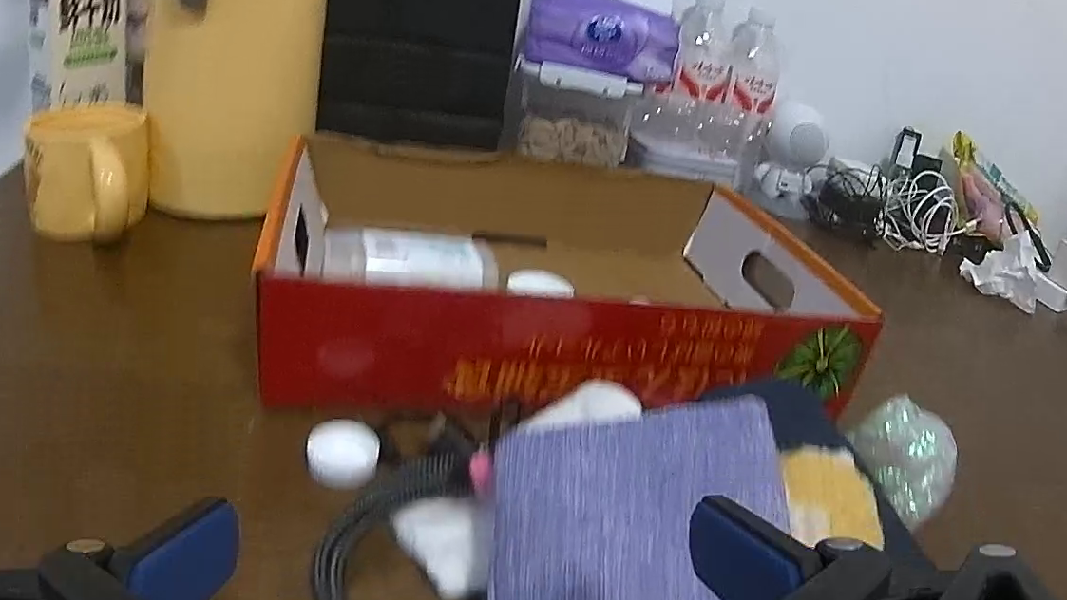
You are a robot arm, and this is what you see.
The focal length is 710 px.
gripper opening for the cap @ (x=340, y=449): 3 cm.
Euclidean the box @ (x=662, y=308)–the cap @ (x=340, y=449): 16 cm.
